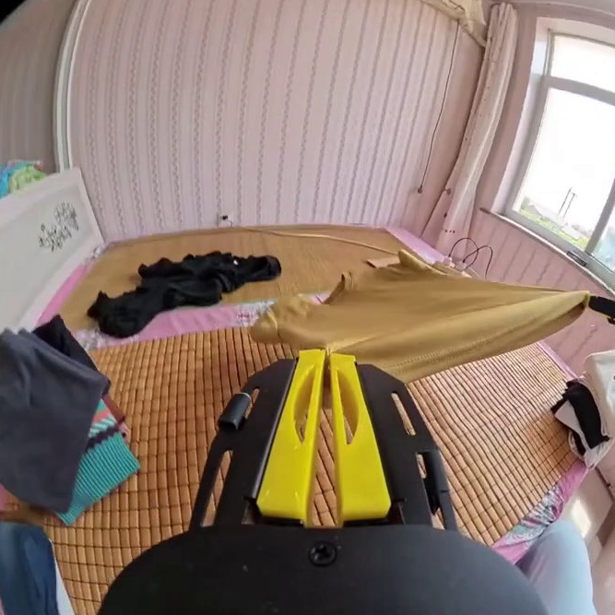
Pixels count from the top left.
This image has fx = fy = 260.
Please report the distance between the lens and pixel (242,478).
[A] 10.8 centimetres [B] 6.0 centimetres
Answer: [B]
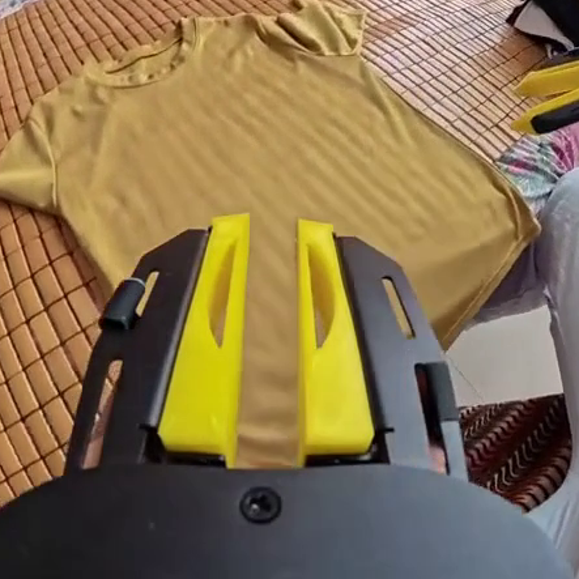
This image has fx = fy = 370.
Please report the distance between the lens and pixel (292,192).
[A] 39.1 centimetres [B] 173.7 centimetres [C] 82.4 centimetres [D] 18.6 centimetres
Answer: [A]
